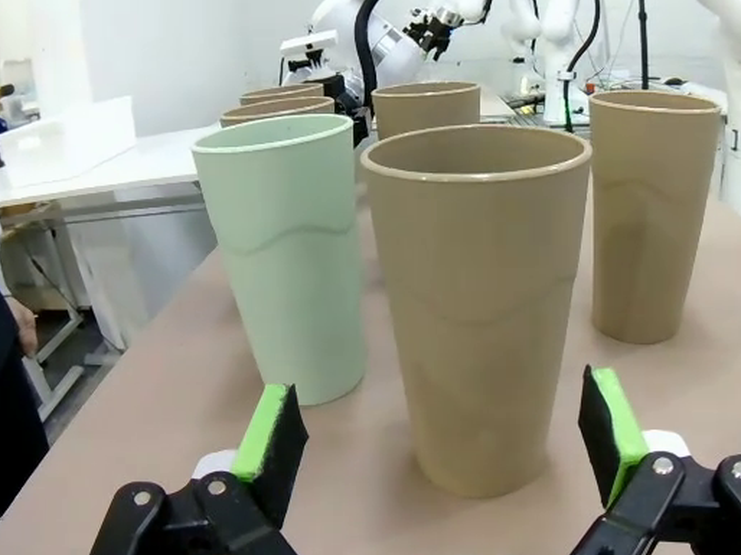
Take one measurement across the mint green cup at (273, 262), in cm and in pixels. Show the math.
Real size ≈ 7.4 cm
Edge pixels: (226, 266), (359, 255)
Size in pixels = sqrt((359 - 226)^2 + (266 - 255)^2) = 133 px
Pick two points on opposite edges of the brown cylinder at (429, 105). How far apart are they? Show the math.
Real size ≈ 8.0 cm
Edge pixels: (375, 115), (478, 97)
Size in pixels = sqrt((478 - 375)^2 + (115 - 97)^2) = 105 px
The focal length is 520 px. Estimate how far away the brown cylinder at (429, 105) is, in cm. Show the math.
Distance = focal length * real size / size in pixels = 520 * 8.0 / 105 = 39.6 cm
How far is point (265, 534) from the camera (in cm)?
7.7
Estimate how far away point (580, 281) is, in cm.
41.6
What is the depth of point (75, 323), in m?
2.19
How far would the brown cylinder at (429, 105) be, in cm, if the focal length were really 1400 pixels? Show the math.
Distance = focal length * real size / size in pixels = 1400 * 8.0 / 105 = 106.7 cm
